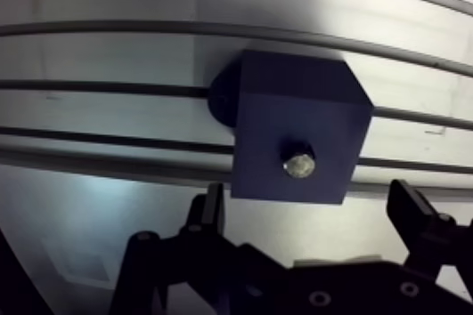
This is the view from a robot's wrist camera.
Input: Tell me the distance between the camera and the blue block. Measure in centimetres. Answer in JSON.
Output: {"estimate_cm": 18.6}
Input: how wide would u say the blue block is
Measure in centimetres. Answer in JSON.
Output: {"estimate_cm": 7.3}
